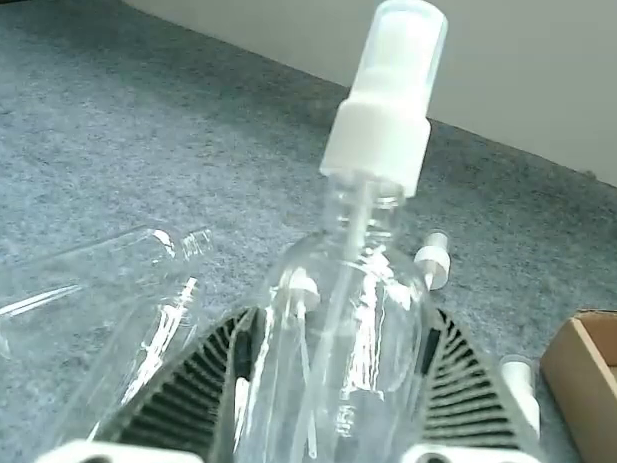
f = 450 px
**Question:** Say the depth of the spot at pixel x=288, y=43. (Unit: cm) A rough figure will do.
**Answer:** approximately 51 cm

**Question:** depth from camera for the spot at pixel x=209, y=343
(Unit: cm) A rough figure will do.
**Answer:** approximately 10 cm

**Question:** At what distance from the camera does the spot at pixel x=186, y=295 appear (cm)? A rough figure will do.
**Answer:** approximately 26 cm

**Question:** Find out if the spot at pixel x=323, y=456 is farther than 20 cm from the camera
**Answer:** no

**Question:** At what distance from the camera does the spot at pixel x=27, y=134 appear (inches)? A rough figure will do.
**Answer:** approximately 14 in

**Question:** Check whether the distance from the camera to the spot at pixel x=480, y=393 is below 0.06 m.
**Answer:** no

